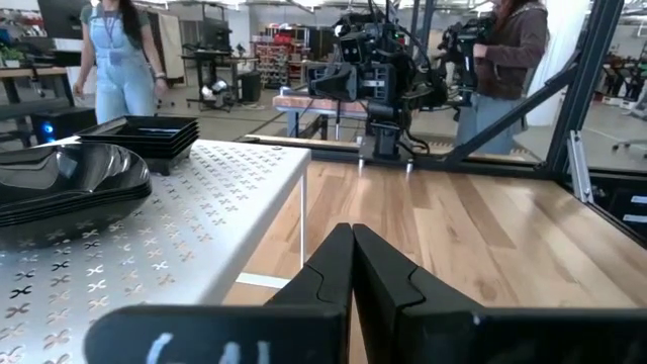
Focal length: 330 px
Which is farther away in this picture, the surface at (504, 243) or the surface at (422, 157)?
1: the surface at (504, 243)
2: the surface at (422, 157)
2
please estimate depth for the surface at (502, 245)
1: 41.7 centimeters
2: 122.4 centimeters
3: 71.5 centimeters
1
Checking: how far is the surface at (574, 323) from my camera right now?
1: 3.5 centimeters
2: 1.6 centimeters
1
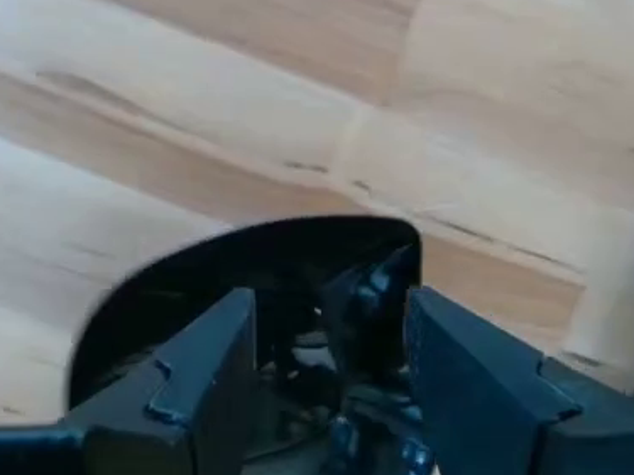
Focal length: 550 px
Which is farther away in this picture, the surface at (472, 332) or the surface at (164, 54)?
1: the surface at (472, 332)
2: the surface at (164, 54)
2
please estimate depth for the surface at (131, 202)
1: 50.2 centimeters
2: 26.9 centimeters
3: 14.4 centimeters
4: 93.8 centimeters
3
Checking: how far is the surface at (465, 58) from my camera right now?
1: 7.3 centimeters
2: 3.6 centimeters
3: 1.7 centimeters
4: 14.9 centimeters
4
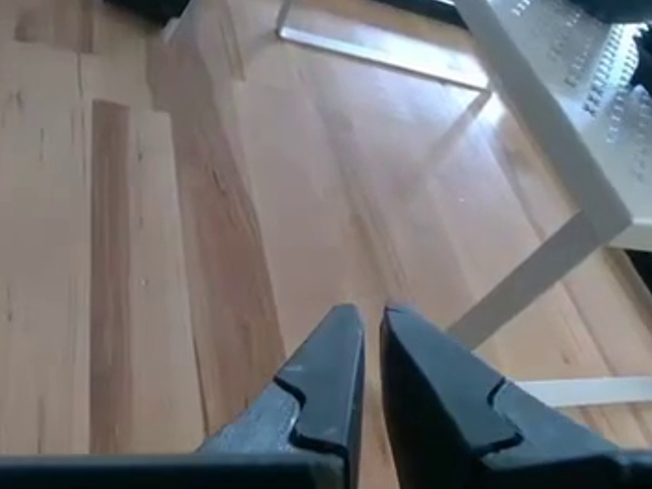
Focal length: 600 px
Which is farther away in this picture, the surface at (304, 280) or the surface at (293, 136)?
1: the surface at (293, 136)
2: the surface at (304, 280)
1
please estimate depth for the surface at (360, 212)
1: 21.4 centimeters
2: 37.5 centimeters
2
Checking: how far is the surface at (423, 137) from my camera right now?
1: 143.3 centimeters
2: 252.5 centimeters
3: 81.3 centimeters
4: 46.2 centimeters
4
